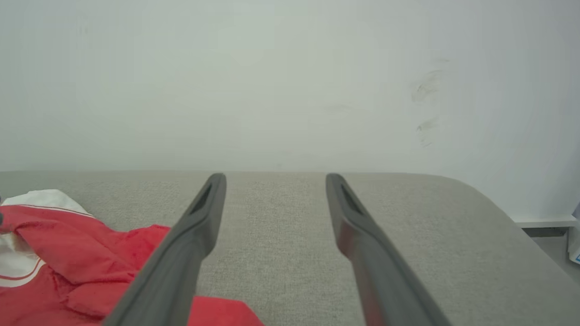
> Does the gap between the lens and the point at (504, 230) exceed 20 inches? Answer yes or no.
no
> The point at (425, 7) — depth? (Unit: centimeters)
49.5
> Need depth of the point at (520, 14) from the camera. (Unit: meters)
0.499
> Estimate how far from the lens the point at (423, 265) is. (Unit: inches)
11.0
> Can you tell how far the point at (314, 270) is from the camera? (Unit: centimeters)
26.5
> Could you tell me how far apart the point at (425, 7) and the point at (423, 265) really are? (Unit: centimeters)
48.2
